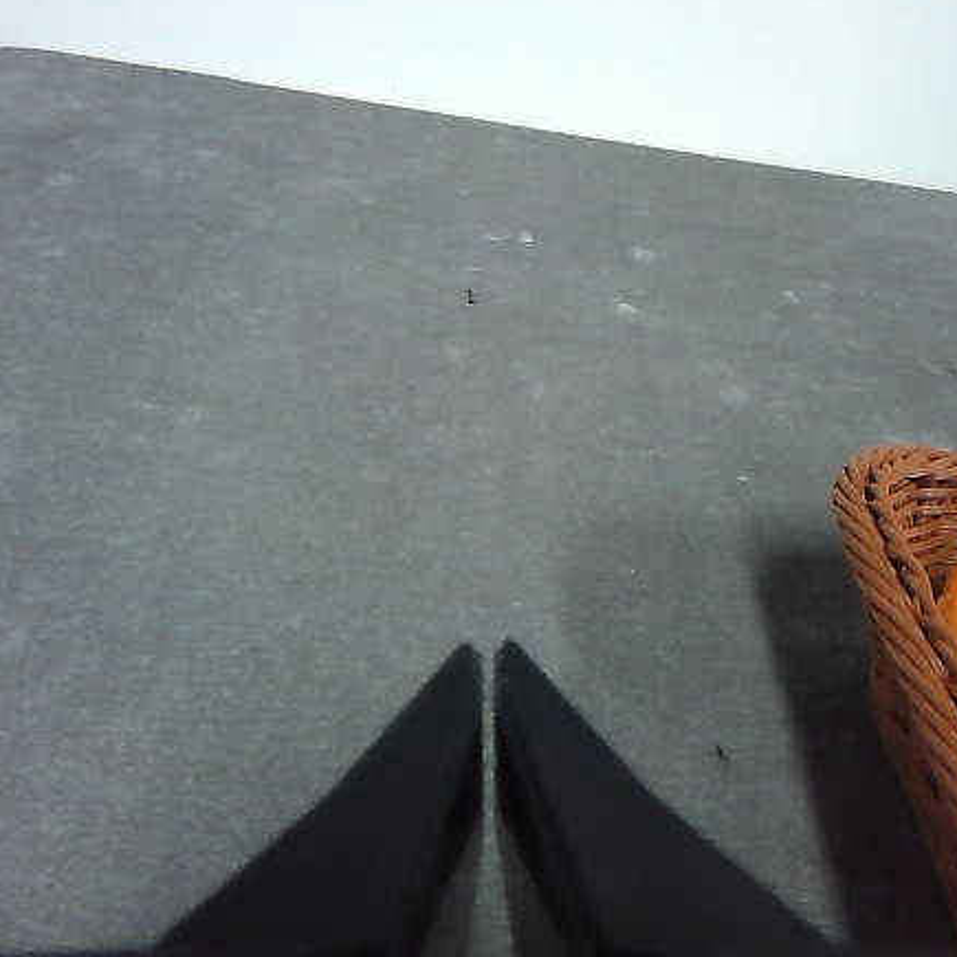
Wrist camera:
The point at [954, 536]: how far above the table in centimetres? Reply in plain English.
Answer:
The point at [954, 536] is 4.5 cm above the table.
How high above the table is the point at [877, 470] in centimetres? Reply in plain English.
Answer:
The point at [877, 470] is 6.6 cm above the table.
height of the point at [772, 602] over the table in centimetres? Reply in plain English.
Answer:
The point at [772, 602] is 0.0 cm above the table.
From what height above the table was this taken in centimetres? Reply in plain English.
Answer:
The lens's height over the table is 21.3 cm.
